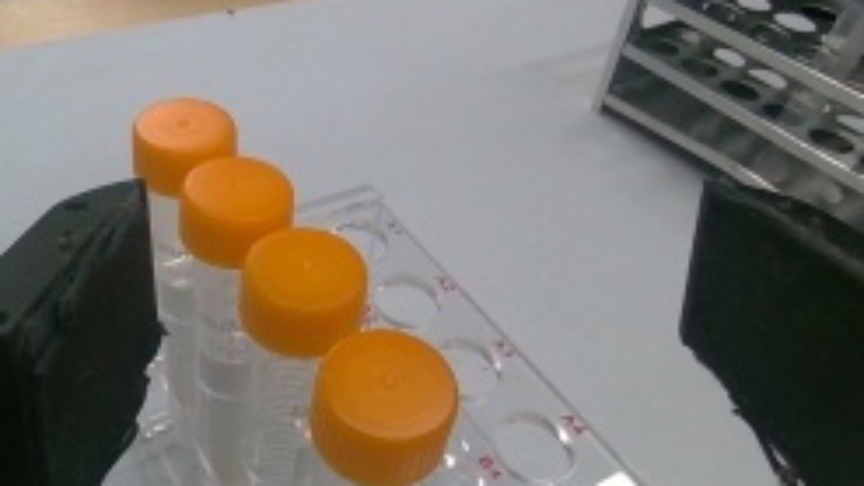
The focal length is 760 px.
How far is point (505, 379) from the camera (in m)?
0.178
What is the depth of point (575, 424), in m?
0.169
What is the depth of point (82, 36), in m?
0.418
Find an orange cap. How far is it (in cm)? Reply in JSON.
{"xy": [386, 382], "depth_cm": 10.8}
